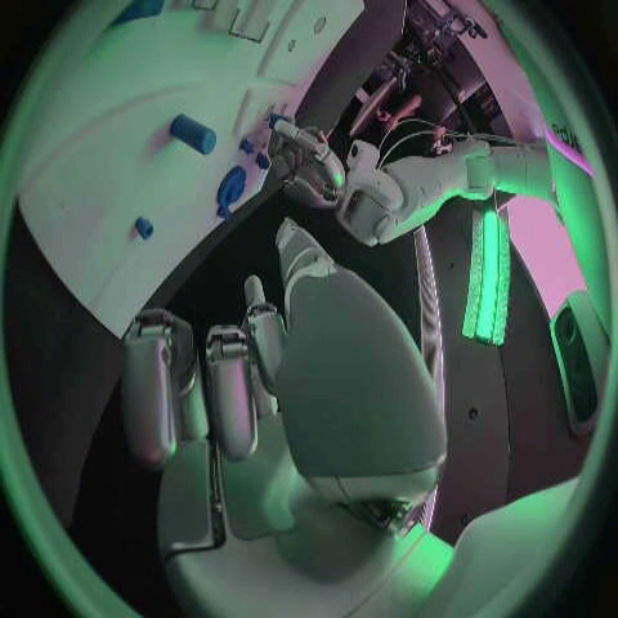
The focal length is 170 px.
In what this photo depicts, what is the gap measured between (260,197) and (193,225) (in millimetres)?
296

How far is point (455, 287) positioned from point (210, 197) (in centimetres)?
211.6

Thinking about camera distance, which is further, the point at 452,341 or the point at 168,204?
the point at 452,341

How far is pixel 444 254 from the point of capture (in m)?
1.721

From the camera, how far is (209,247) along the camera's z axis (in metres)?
0.357

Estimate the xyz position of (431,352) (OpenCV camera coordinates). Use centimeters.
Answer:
(120.6, 32.5, 135.5)

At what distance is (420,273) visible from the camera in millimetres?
1950

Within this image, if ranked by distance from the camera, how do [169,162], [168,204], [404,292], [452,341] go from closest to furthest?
[169,162], [168,204], [452,341], [404,292]

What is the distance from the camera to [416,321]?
1610 mm

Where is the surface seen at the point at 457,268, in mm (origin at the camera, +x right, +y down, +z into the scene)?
(1727, -368, 1473)

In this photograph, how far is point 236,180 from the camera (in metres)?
0.232

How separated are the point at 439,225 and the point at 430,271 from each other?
746mm

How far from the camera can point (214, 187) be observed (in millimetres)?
207

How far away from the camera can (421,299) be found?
1.752 m

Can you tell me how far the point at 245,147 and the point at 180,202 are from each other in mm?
110

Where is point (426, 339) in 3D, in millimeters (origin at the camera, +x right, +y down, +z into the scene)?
(1225, 240, 1466)

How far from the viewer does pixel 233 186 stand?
0.236m

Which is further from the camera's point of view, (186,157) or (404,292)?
(404,292)

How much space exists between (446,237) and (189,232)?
2708 mm

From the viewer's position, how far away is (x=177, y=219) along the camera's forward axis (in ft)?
0.560

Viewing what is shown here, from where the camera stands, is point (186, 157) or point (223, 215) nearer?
point (186, 157)

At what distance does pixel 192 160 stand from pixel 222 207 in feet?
0.418

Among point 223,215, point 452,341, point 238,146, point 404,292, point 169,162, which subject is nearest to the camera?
point 169,162
